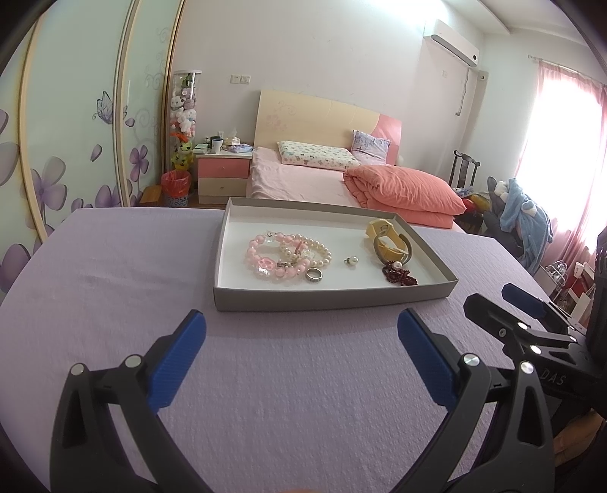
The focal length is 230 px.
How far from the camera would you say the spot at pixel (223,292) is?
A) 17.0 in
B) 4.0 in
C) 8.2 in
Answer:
C
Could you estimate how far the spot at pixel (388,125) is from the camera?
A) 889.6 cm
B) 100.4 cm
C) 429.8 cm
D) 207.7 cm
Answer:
D
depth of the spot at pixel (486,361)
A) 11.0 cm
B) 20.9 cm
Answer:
B
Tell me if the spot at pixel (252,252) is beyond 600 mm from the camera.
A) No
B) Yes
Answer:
A
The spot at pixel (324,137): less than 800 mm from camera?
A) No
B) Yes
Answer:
A
